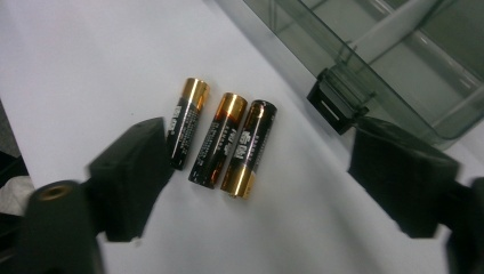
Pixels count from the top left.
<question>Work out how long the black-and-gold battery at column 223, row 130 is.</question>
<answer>4.8 centimeters</answer>
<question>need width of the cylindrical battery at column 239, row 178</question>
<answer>1.3 centimeters</answer>
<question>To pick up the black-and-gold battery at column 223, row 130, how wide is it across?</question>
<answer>1.3 centimeters</answer>
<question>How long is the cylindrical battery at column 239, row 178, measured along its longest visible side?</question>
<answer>4.8 centimeters</answer>
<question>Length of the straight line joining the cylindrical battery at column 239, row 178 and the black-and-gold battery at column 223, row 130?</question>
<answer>2.5 centimeters</answer>
